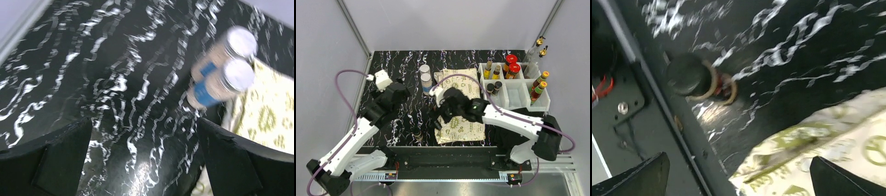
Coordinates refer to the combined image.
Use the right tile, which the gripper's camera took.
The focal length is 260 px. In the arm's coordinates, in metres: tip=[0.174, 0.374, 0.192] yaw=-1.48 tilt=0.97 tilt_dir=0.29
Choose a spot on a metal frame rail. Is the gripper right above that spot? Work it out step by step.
Metal frame rail: pixel (692, 190)
Going straight down, the gripper lands at: (775, 152)
Gap right in the image ≈ -0.119 m
Gap up in the image ≈ -0.051 m
Image right, in the arm's axes = (cos(yaw), sin(yaw)) = (cos(-1.48), sin(-1.48)) = (0.091, -0.996)
Image up, in the arm's axes = (-sin(yaw), cos(yaw)) = (0.996, 0.091)
Move = gap right × image right + gap up × image up = -0.119 × (0.091, -0.996) + (-0.051) × (0.996, 0.091) = (-0.062, 0.114) m
Goal = tip + move = (0.174, 0.374) + (-0.062, 0.114) = (0.112, 0.488) m
Length of the move = √((-0.062)² + 0.114²) = 0.130 m
Lined up (within 0.02 m)? 0.130 ≥ 0.02, so no
